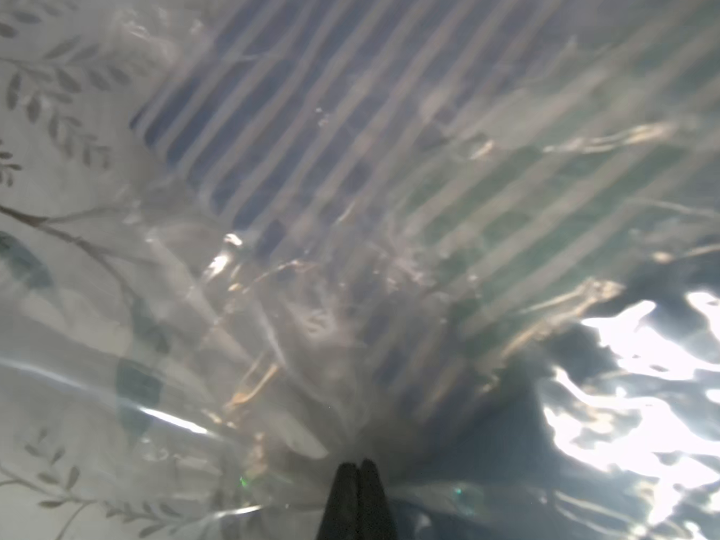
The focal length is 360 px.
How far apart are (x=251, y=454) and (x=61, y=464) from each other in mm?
56

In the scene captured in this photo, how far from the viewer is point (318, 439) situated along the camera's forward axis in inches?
4.10

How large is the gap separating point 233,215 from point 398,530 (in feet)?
0.325

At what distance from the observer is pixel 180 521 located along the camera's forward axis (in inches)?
3.97

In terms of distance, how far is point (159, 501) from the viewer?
102 mm

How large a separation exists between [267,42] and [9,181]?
0.094 meters

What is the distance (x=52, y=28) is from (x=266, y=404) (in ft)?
0.458

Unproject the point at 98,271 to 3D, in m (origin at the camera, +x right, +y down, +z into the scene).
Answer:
(-0.082, 0.001, 0.111)

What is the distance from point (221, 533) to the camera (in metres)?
0.100

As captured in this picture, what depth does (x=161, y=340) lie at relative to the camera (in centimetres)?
10.8

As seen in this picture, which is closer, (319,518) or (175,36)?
(319,518)

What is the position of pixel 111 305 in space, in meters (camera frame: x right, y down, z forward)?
(-0.077, 0.010, 0.109)

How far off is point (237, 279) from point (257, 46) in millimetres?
73

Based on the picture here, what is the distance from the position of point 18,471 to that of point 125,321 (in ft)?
0.163

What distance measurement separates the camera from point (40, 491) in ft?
0.334

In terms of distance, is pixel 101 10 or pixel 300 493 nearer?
pixel 300 493

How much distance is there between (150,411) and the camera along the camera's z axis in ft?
0.344

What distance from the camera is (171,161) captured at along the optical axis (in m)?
0.116

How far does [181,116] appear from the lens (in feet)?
0.386

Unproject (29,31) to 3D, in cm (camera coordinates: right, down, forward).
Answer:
(-11.3, -7.6, 12.2)
